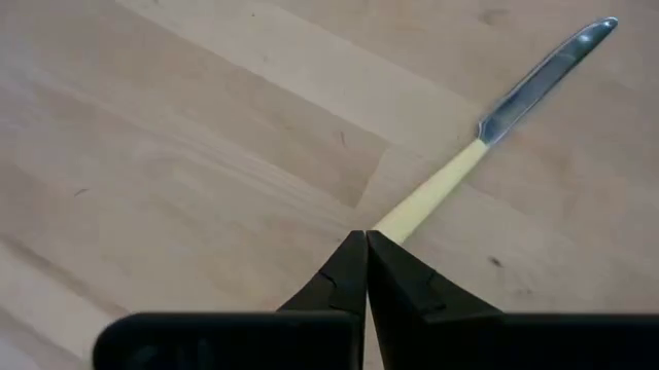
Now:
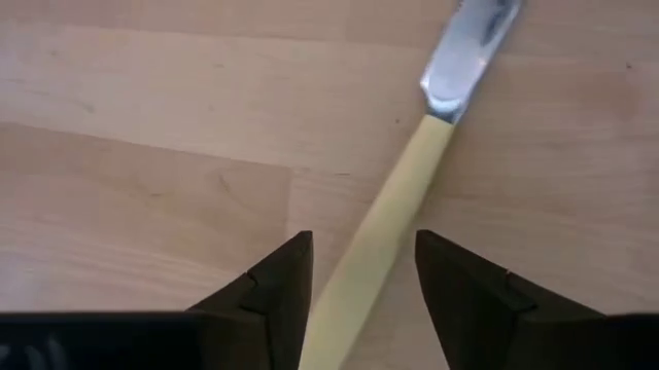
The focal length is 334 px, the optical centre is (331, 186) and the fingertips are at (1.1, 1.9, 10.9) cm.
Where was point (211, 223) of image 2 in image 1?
[324, 159]
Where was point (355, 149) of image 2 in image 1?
[430, 144]
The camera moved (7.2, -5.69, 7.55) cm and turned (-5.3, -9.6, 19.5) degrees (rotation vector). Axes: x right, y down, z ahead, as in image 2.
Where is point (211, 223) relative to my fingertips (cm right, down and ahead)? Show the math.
In image 1: (324, 159)
Lens distortion: small
Corrected for the turn = (324, 159) rotated by (5.3, 9.6, -19.5) degrees = (365, 122)
Disparity in x = 365 - 211 = 154 px
Pixels from centre = 365 - 331 = 34 px
Depth = (focal length * move right - pixels from centre * move ahead) / disparity = (334 * 7.2 - 34 * 7.55) / 154 = (2404.8 - 256.7) / 154 = 2148.1 / 154 = 13.9 cm
Right of the camera = (x - centre x) * depth / focal length = (211 - 331) * 13.9 / 334 = -5.0 cm
Down from the camera = (y - centre y) * depth / focal length = (223 - 186) * 13.9 / 334 = 1.5 cm
Offset = (right, down, depth) - fingertips = (-5.0, 1.5, 13.9) - (1.1, 1.9, 10.9) = (-6.1, -0.4, 3.0) cm
Between the fingers? no
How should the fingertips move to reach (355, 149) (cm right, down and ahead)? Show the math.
In image 1: (430, 144)
Lens distortion: small
Corrected for the turn = (430, 144) rotated by (5.3, 9.6, -19.5) degrees = (469, 65)
Disparity in x = 469 - 355 = 114 px
Pixels from centre = 469 - 331 = 138 px
Depth = (focal length * move right - pixels from centre * move ahead) / disparity = (334 * 7.2 - 138 * 7.55) / 114 = (2404.8 - 1041.9) / 114 = 1362.9 / 114 = 12.0 cm
Right of the camera = (x - centre x) * depth / focal length = (355 - 331) * 12.0 / 334 = 0.9 cm
Down from the camera = (y - centre y) * depth / focal length = (149 - 186) * 12.0 / 334 = -1.3 cm
Offset = (right, down, depth) - fingertips = (0.9, -1.3, 12.0) - (1.1, 1.9, 10.9) = (-0.2, -3.2, 1.1) cm
Between the fingers? no
